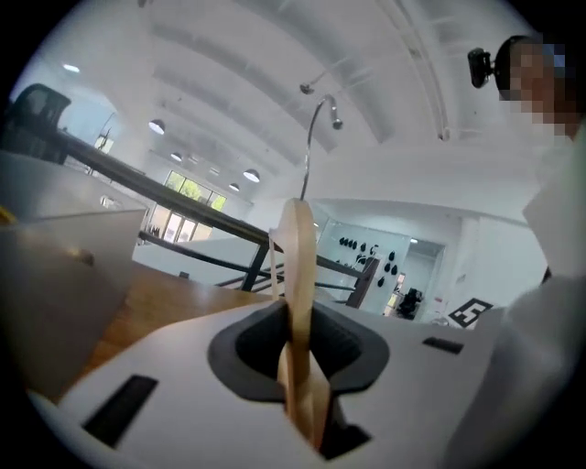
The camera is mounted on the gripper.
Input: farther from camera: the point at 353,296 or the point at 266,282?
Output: The point at 266,282
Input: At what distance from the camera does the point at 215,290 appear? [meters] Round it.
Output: 0.5 m
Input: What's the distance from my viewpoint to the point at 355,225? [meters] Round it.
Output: 4.4 m
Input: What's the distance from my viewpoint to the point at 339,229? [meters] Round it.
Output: 4.8 m
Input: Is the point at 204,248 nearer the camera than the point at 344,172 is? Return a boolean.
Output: True
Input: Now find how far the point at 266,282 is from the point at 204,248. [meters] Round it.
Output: 1.3 m
